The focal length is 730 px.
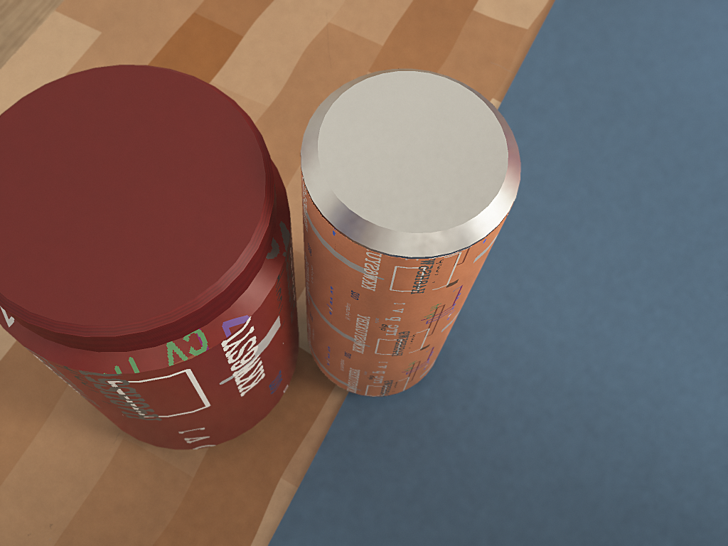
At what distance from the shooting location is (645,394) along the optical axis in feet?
0.95

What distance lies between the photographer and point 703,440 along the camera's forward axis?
0.935 ft

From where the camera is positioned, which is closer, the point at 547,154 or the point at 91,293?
the point at 91,293

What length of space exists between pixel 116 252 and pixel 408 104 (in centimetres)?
7.7

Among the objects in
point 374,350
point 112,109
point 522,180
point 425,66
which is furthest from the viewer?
point 425,66

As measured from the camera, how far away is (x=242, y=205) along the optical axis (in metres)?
0.17

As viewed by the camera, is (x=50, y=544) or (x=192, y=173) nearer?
(x=192, y=173)

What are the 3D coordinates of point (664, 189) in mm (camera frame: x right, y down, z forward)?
(135, -38, 331)

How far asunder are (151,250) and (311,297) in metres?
0.07

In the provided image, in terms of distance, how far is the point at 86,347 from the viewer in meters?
0.17

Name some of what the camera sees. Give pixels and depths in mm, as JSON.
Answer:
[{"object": "jar", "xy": [148, 252], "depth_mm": 169}]

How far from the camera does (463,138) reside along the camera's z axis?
174 mm

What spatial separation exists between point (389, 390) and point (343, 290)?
8.9 cm

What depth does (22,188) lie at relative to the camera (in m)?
0.17

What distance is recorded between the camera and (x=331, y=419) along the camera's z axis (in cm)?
28.1

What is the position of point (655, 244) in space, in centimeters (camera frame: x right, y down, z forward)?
(12.7, -1.3, 31.9)

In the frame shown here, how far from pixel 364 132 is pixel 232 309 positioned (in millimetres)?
54

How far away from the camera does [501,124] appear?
0.18m
